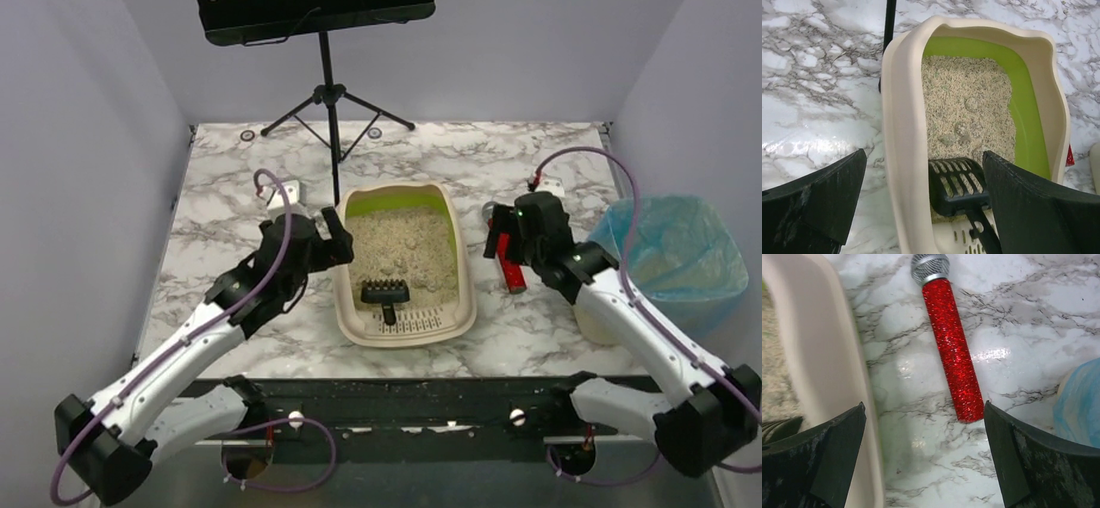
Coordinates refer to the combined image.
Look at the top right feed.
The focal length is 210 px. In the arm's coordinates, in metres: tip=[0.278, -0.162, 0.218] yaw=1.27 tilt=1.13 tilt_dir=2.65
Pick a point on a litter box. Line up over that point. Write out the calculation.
Litter box: pixel (902, 137)
Spot straight below the gripper: (890, 164)
Error right in the image ≈ 0.008 m
Error up in the image ≈ 0.030 m
Image right, in the arm's axes = (cos(yaw), sin(yaw)) = (cos(1.27), sin(1.27)) = (0.296, 0.955)
Image up, in the arm's axes = (-sin(yaw), cos(yaw)) = (-0.955, 0.296)
Move = error right × image right + error up × image up = 0.008 × (0.296, 0.955) + 0.030 × (-0.955, 0.296) = (-0.026, 0.017) m
Target = tip + move = (0.278, -0.162) + (-0.026, 0.017) = (0.252, -0.145) m
Distance to move = √((-0.026)² + 0.017²) = 0.031 m
Lined up before moving (within 0.02 m)? 0.031 ≥ 0.02, so no
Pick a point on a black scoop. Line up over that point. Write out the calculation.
Black scoop: pixel (954, 182)
Spot straight below the gripper: (890, 164)
Error right in the image ≈ 0.090 m
Error up in the image ≈ -0.023 m
Image right, in the arm's axes = (cos(yaw), sin(yaw)) = (cos(1.27), sin(1.27)) = (0.296, 0.955)
Image up, in the arm's axes = (-sin(yaw), cos(yaw)) = (-0.955, 0.296)
Move = error right × image right + error up × image up = 0.090 × (0.296, 0.955) + (-0.023) × (-0.955, 0.296) = (0.049, 0.079) m
Target = tip + move = (0.278, -0.162) + (0.049, 0.079) = (0.327, -0.083) m
Distance to move = √(0.049² + 0.079²) = 0.093 m
Lined up before moving (within 0.02 m)? 0.093 ≥ 0.02, so no
